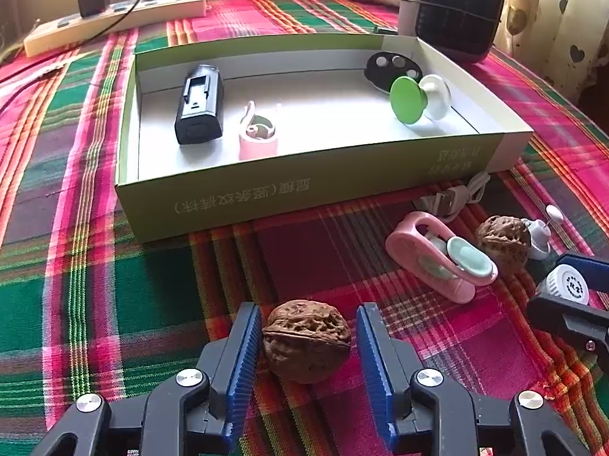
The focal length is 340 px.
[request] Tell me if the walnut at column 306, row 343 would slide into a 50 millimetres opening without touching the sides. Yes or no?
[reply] Yes.
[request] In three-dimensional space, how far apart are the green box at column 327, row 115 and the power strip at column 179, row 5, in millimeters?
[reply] 285 millimetres.
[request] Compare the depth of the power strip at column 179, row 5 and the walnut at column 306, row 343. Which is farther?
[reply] The power strip.
